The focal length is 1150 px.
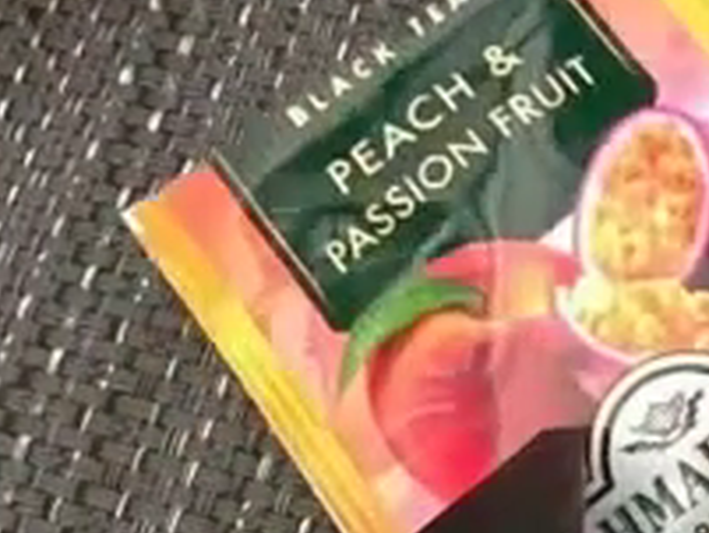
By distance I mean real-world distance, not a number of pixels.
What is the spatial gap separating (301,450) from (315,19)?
0.160ft

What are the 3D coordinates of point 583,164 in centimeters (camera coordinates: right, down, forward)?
(2.3, -1.0, 11.1)

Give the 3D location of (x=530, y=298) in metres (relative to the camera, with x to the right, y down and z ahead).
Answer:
(0.018, 0.003, 0.110)

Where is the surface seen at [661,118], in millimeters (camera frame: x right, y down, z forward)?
(30, -15, 109)

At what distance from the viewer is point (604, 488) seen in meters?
0.10

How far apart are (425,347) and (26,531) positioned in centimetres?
5.0

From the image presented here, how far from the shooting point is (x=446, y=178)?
116 millimetres

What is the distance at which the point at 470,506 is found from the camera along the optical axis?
0.278ft

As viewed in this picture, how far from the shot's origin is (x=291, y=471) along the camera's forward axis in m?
0.12

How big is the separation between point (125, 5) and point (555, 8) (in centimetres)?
5.6

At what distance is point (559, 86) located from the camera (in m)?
0.11

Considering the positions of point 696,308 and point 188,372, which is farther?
point 188,372

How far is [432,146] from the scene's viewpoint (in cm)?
11.8

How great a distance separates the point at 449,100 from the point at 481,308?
0.073 ft

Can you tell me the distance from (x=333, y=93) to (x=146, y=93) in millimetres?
24

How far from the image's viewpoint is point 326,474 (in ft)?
0.39

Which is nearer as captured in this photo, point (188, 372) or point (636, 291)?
point (636, 291)

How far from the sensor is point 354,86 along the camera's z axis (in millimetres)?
129

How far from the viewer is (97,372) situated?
5.24 inches

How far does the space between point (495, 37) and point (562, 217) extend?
2.1cm
